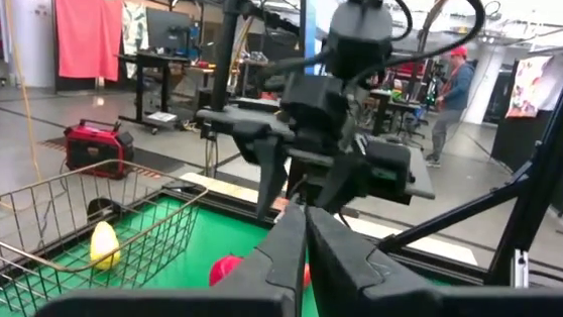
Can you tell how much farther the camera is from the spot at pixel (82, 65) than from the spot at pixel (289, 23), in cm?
380.8 centimetres
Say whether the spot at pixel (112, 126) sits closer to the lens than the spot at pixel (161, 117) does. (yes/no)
yes
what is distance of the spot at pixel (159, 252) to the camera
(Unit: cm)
56.4 centimetres
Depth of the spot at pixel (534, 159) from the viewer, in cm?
53.0 centimetres
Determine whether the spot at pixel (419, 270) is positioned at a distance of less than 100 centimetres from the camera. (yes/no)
yes
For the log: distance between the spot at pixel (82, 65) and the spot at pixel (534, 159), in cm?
586.0 centimetres
